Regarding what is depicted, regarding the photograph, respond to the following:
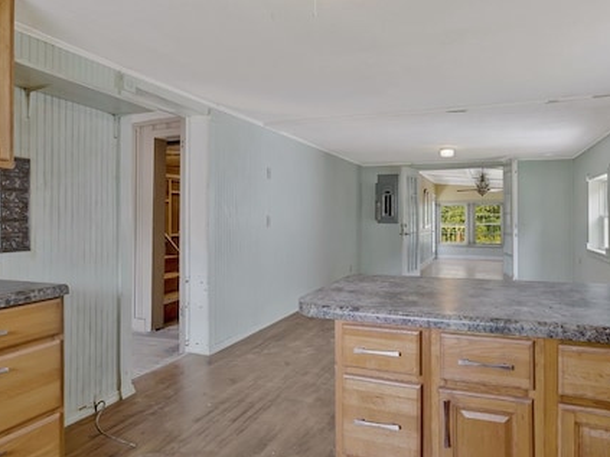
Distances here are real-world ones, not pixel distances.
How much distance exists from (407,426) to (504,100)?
9.97 feet

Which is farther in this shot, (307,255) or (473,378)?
(307,255)

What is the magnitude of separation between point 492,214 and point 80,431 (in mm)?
12794

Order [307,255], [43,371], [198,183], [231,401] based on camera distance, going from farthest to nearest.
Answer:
[307,255] > [198,183] > [231,401] > [43,371]

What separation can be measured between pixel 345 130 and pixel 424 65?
213cm

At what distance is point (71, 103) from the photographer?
266cm

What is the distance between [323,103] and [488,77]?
138 centimetres

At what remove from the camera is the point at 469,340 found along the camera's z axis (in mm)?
1283

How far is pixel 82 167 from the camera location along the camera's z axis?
2.74 m

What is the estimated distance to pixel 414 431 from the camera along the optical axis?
1363mm

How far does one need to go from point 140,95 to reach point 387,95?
74.8 inches

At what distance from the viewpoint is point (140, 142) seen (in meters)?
4.73

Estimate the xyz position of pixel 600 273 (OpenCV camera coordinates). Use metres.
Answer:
(3.65, 0.55, 4.90)

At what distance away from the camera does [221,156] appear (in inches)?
154

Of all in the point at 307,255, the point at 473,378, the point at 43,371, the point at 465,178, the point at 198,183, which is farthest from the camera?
the point at 465,178

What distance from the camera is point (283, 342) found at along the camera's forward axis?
13.8 ft

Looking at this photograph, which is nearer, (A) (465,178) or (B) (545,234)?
(B) (545,234)

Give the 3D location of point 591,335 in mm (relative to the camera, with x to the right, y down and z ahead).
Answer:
(811, 300, 1128)

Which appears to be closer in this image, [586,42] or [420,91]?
[586,42]

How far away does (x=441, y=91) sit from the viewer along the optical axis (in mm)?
3228

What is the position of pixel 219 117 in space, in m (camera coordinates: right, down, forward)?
(-0.78, -1.04, 3.87)

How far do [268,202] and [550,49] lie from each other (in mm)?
3143

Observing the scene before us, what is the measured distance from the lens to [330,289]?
173 cm
